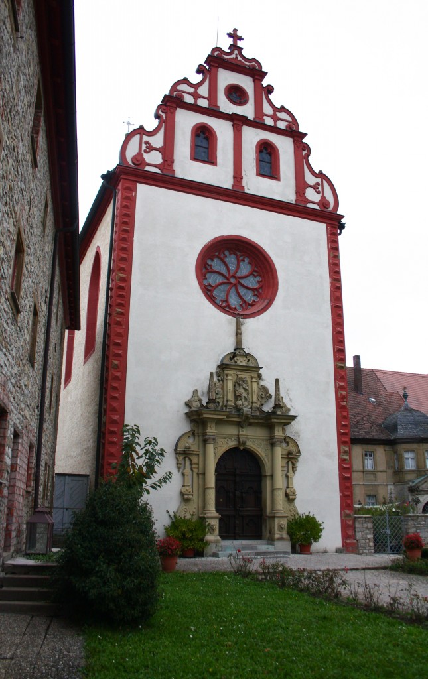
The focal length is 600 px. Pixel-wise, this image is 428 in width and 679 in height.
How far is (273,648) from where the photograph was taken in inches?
257

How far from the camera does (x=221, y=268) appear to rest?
63.9 feet

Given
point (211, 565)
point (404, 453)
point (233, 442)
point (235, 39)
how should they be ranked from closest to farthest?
point (211, 565)
point (233, 442)
point (235, 39)
point (404, 453)

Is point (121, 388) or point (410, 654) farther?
point (121, 388)

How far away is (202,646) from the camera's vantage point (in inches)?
258

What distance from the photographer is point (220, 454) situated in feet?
56.3

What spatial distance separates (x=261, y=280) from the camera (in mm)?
19844

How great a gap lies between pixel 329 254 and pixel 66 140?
1106cm

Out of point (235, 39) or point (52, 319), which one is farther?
point (235, 39)

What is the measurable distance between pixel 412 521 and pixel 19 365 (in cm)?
1336

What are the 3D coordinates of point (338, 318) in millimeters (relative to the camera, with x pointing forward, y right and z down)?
(19922, 4088, -689)

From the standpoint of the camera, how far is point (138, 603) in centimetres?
728

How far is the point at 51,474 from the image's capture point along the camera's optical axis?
17703 mm

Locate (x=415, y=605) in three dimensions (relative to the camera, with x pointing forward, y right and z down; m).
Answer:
(9.02, 3.00, 3.98)

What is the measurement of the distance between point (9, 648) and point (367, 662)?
12.0ft

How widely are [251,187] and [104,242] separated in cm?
524

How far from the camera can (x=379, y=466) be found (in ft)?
104

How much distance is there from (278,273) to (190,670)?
49.6ft

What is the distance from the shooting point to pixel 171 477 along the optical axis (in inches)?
595

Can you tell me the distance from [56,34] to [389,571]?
1288 centimetres

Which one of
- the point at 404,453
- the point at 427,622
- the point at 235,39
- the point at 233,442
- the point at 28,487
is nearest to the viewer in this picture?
the point at 427,622

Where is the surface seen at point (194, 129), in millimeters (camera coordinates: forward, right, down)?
(20062, -638, -6968)

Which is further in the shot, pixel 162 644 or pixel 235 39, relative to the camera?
pixel 235 39
